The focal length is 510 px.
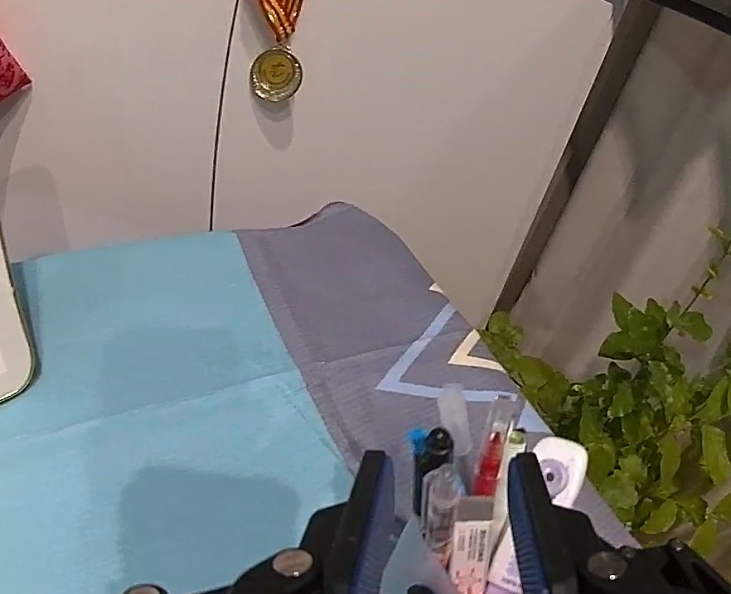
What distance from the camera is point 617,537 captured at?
27.8 centimetres

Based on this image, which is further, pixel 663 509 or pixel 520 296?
pixel 520 296

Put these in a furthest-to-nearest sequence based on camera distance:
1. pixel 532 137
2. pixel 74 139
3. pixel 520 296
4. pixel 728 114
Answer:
pixel 520 296, pixel 532 137, pixel 728 114, pixel 74 139

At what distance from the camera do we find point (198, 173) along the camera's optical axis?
0.600 meters

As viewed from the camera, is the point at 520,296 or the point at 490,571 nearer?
the point at 490,571

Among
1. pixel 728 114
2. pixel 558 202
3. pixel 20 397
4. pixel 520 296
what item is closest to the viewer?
pixel 20 397

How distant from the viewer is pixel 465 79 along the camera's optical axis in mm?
635

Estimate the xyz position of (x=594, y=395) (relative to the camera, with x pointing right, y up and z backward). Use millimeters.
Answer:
(256, -110, -521)

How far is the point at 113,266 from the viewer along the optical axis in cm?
40.2

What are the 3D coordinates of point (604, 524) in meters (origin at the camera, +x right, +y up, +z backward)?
(0.155, -0.152, -0.286)

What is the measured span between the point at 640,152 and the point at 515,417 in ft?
1.990

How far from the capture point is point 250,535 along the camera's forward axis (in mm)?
253

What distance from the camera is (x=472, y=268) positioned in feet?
2.907

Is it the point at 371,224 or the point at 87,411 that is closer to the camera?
the point at 87,411

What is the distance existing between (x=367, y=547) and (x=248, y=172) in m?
0.597

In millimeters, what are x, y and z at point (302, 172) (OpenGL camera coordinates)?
(-85, 162, -652)

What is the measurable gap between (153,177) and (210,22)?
19.7 cm

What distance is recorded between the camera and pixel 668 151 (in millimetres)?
679

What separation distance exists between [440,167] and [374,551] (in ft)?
2.253

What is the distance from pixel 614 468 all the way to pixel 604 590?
53.7 cm

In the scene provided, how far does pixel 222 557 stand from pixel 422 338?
231mm

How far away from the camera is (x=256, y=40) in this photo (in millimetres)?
517

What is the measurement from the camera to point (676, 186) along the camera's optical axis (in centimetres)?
65.2
